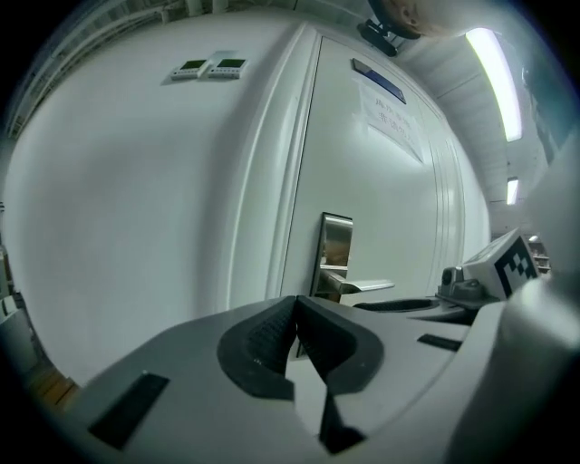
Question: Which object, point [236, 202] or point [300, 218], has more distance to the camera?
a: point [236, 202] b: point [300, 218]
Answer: b: point [300, 218]

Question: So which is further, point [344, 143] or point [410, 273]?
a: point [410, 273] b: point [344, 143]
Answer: a: point [410, 273]

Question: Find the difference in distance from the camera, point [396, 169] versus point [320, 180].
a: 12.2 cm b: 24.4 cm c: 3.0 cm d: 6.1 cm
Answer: d: 6.1 cm

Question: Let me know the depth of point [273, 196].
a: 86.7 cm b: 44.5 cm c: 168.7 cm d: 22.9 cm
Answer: d: 22.9 cm

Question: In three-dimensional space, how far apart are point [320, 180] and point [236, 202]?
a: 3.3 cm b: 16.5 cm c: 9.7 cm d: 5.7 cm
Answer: b: 16.5 cm

